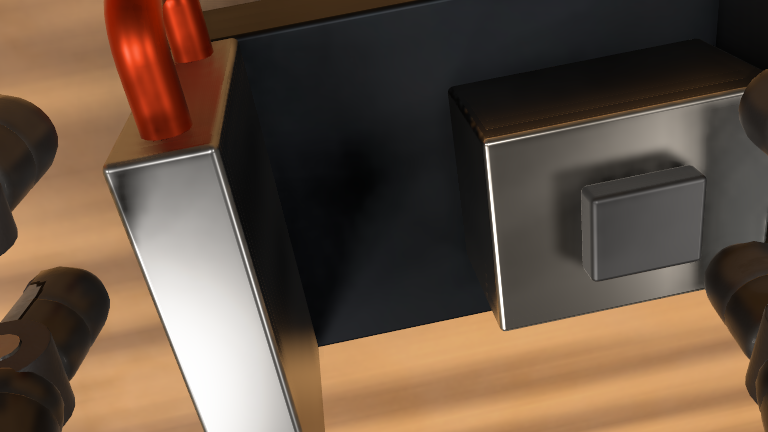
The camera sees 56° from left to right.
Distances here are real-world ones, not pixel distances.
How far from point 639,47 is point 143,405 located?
28.0 cm

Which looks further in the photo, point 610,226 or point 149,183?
point 610,226

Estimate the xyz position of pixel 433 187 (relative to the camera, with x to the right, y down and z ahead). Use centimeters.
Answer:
(1.8, -1.0, 26.3)

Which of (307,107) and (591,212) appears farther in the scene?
(307,107)

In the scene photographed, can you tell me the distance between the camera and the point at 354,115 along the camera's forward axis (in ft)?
0.806

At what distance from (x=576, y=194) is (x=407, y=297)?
3.71 inches

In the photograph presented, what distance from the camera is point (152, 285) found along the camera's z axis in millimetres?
163

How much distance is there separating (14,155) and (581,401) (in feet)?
1.134

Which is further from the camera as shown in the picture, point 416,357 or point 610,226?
point 416,357

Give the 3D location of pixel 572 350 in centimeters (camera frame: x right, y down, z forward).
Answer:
(9.9, 7.1, 37.6)

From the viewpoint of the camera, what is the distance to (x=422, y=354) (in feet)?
1.195

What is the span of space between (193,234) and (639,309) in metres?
0.276

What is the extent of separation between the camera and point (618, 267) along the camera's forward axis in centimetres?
21.6

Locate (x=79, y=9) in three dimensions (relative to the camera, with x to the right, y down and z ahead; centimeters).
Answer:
(-11.3, -7.7, 26.5)

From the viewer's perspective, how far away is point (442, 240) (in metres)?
0.274

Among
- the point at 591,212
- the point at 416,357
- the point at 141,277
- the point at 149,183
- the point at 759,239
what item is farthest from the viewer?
the point at 416,357

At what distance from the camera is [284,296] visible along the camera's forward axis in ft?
0.695

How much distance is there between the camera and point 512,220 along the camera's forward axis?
21.5 cm

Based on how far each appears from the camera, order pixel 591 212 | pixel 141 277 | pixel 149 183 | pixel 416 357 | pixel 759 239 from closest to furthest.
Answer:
pixel 149 183 < pixel 591 212 < pixel 759 239 < pixel 141 277 < pixel 416 357

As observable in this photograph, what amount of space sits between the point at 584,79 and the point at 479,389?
0.668 ft

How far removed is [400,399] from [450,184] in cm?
15.8

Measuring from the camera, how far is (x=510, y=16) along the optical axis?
0.775ft

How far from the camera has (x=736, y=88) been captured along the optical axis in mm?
206
